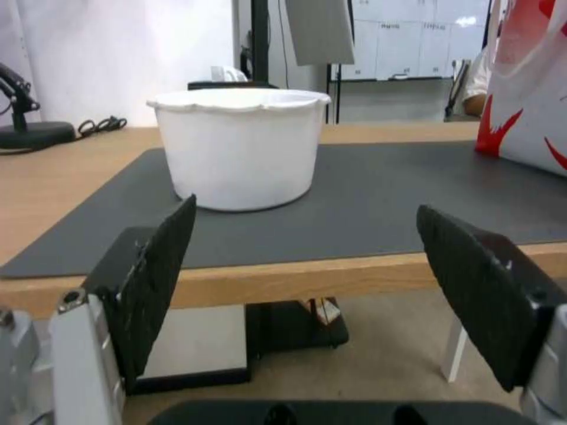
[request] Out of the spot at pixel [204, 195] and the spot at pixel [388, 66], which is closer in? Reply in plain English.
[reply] The spot at pixel [204, 195].
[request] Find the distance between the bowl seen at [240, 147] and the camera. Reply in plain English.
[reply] 302 mm, roughly.
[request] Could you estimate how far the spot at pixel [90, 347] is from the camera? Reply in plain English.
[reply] 65 mm.
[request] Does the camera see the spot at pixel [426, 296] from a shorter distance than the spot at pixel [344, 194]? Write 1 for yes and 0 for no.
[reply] 0
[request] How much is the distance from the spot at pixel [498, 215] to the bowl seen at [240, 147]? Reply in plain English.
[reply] About 311 mm, straight-line.
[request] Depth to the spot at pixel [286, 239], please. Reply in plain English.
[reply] That's 295 mm.
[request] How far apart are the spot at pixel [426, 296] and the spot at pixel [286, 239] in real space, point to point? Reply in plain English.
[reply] My estimate is 1518 mm.
